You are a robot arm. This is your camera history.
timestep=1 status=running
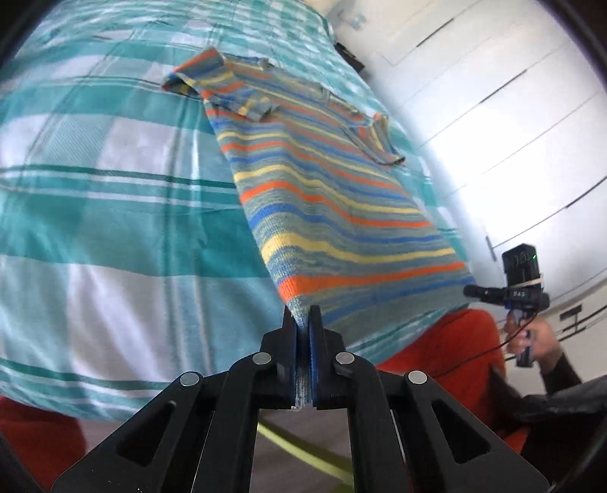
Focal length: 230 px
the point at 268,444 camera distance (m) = 0.503
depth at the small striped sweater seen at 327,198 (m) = 0.232
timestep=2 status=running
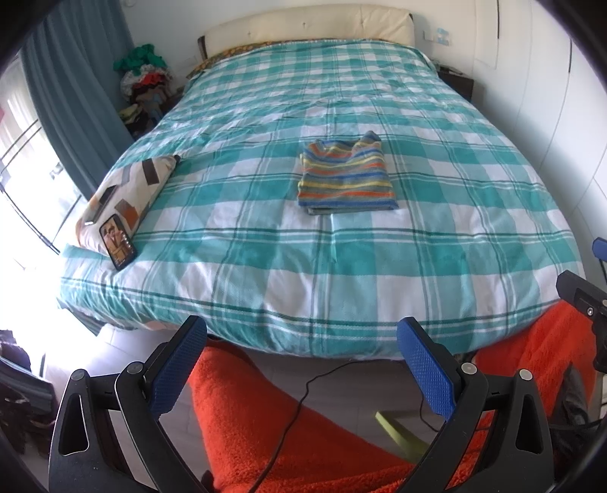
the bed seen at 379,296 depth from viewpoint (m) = 0.331
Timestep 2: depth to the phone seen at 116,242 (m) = 0.455
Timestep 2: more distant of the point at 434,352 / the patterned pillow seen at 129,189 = patterned pillow seen at 129,189
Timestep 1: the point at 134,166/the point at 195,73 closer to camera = point at 134,166
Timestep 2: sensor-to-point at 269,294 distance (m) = 0.354
